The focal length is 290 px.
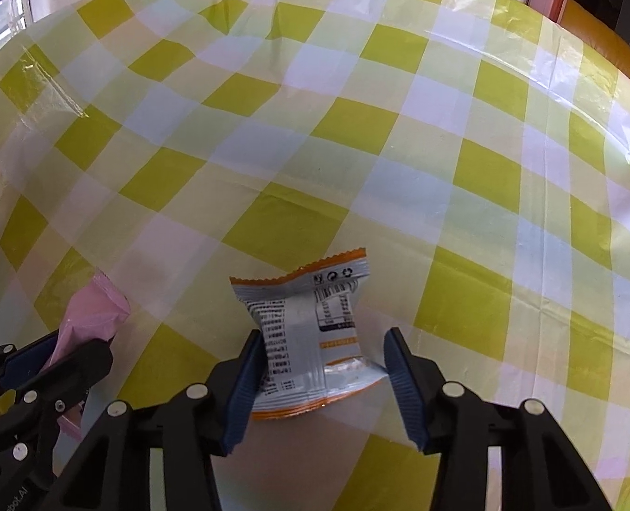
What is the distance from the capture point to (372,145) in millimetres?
200

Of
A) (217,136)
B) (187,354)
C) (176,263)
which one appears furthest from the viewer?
(217,136)

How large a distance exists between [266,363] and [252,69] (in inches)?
10.60

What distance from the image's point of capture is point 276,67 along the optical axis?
0.24m

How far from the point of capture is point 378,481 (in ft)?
0.30

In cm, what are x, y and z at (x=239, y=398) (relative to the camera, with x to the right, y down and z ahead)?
(-2.4, 4.4, 7.9)

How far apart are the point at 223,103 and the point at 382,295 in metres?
0.21

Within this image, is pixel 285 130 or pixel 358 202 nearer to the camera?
pixel 358 202

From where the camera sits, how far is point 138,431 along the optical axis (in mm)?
60

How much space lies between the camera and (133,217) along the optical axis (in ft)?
0.56

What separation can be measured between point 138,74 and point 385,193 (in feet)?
0.89

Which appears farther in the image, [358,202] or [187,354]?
[358,202]

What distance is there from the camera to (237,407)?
7.6 centimetres

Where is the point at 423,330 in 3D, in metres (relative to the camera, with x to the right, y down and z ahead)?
(0.054, 0.037, 0.131)

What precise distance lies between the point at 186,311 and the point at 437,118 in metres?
0.23

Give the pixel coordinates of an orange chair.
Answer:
[615, 54]

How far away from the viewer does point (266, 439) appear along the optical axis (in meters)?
0.10

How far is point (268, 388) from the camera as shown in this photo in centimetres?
9.7
